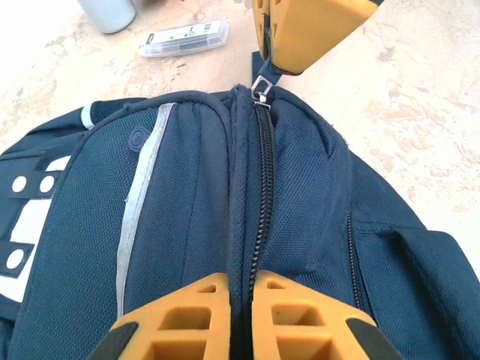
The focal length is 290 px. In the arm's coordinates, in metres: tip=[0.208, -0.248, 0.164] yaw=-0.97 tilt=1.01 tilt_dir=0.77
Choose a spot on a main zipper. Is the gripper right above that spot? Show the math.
Main zipper: pixel (259, 195)
Where the gripper would land: (243, 288)
Error right in the picture ≈ 0.008 m
Error up in the picture ≈ 0.028 m
Picture right, in the arm's axes = (cos(yaw), sin(yaw)) = (cos(-0.97), sin(-0.97)) = (0.565, -0.825)
Picture up, in the arm's axes = (-sin(yaw), cos(yaw)) = (0.825, 0.565)
Move = error right * picture right + error up * picture up = 0.008 * (0.565, -0.825) + 0.028 * (0.825, 0.565) = (0.028, 0.009) m
Target = tip + move = (0.208, -0.248) + (0.028, 0.009) = (0.236, -0.239) m
Distance to move = sqrt(0.028^2 + 0.009^2) = 0.029 m
Lined up (within 0.02 m)? 0.029 >= 0.02, so no
